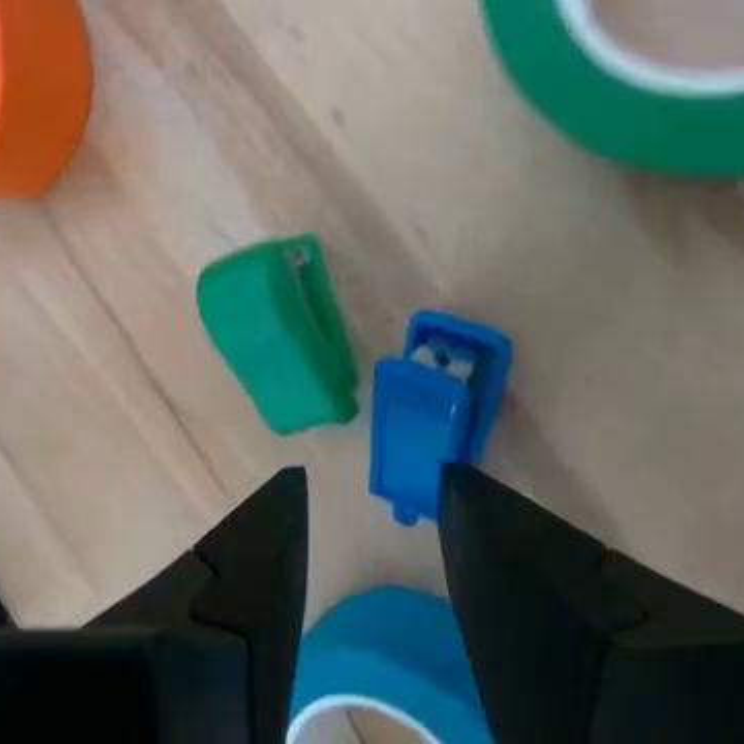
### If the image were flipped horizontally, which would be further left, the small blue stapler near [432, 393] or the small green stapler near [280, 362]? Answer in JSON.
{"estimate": "the small blue stapler"}

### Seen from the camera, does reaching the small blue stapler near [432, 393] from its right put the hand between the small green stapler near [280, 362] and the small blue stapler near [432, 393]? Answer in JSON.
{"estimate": "no"}

